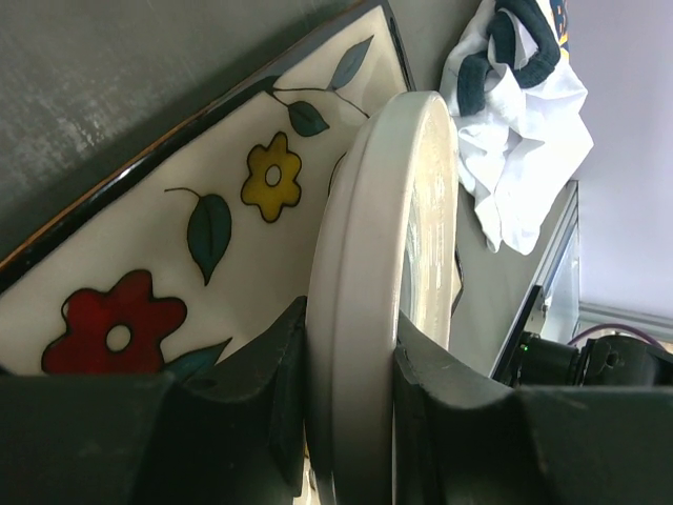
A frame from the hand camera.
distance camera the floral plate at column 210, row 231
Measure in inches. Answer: About 5.8 in
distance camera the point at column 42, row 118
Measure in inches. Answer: About 4.5 in
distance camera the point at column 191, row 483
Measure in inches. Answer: About 1.8 in
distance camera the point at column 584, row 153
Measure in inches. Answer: About 16.8 in
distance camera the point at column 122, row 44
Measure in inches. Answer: About 5.0 in
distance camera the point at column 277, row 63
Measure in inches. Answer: About 6.0 in
